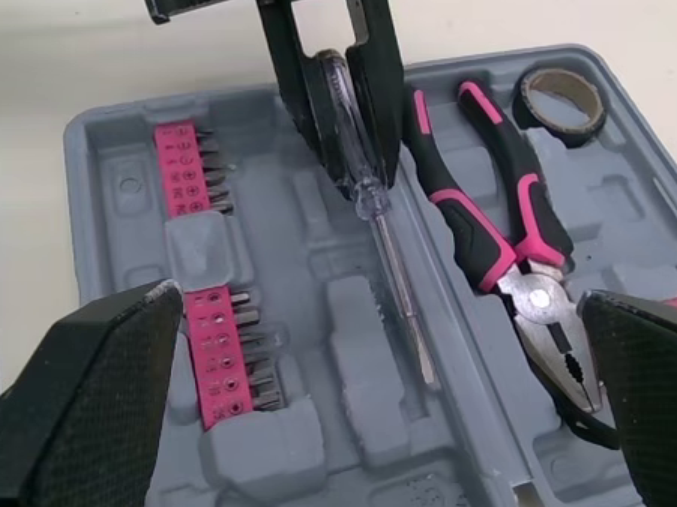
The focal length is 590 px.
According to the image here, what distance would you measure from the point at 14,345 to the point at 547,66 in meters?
0.252

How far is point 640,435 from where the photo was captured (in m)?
0.084

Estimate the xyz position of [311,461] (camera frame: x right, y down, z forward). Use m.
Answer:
(-0.009, 0.064, 0.180)

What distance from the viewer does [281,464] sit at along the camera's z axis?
0.178 meters

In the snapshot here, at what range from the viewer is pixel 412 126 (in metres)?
0.248

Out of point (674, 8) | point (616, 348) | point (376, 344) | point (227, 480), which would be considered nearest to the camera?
point (616, 348)

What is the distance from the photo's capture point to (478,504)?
18.0 cm

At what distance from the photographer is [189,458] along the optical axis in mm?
181

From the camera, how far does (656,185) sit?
254 mm

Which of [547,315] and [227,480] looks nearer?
[227,480]

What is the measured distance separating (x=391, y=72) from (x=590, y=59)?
0.430 ft

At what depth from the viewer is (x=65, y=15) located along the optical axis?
11.10 inches

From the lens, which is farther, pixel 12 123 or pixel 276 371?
pixel 12 123

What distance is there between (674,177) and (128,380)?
249 mm

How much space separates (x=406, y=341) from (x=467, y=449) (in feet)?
0.134

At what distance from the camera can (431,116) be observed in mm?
262

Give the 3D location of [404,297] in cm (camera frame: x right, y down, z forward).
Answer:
(2.3, 1.6, 21.0)

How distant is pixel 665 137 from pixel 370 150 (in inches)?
6.68

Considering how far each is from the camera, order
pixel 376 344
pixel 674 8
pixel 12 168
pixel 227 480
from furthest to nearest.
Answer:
1. pixel 674 8
2. pixel 12 168
3. pixel 376 344
4. pixel 227 480

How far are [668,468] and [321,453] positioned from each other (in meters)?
0.120

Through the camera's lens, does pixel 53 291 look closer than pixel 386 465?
No

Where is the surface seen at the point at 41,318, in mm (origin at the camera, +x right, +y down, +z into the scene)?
(-105, 23, 207)

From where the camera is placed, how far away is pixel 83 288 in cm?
19.9
